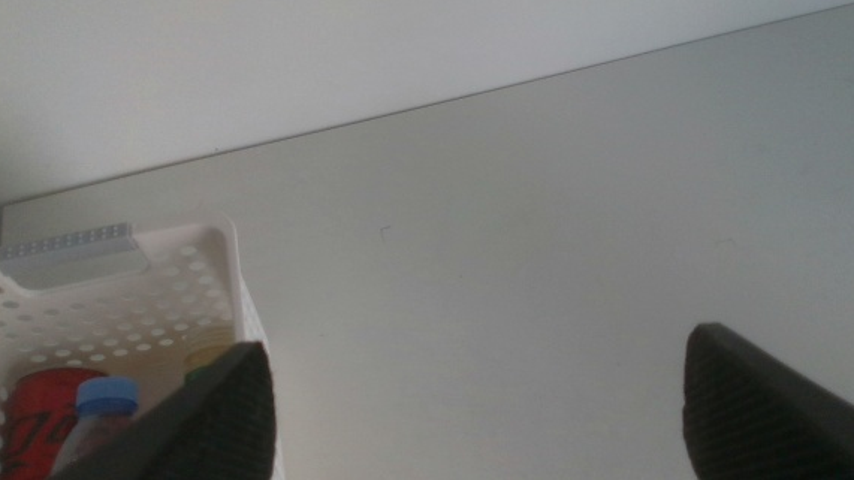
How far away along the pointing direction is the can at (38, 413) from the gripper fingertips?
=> 24.2cm
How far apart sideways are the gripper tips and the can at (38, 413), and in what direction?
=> Left by 26.1cm
